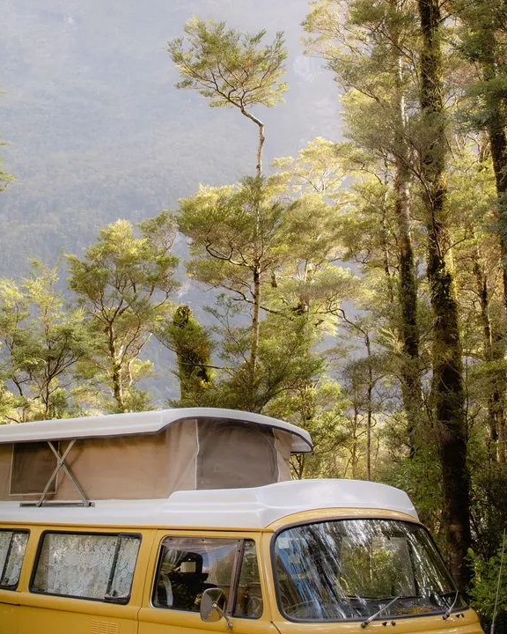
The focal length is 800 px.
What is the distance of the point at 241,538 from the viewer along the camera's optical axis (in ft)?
15.5

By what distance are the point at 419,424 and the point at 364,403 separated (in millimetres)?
11157

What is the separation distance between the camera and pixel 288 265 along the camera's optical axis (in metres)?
26.6

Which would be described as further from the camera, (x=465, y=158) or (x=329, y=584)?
(x=465, y=158)

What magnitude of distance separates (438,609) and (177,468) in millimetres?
1931

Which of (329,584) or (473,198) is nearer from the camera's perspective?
(329,584)

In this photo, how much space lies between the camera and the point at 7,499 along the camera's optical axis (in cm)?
701

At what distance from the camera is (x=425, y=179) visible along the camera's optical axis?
12.2 meters

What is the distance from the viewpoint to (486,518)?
1123cm

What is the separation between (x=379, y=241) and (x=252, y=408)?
6466 mm

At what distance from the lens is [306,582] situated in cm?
452

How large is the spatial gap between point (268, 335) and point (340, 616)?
17080 millimetres

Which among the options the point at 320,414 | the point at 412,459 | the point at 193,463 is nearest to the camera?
the point at 193,463

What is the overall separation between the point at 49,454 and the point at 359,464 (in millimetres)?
23513

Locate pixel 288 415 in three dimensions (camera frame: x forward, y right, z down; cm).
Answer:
(1946, 81, 233)

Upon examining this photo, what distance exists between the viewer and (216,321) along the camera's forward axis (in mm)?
22710

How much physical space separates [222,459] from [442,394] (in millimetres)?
6305

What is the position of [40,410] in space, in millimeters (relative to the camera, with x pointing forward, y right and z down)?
(22287, -5972, 2629)

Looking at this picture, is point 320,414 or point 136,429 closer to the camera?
point 136,429

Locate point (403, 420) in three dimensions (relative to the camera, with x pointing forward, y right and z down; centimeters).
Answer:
(1609, 290, 201)

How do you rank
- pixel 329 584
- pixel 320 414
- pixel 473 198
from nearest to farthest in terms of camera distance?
pixel 329 584
pixel 473 198
pixel 320 414

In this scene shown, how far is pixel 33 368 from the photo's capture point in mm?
21307

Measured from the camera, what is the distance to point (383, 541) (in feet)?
16.4
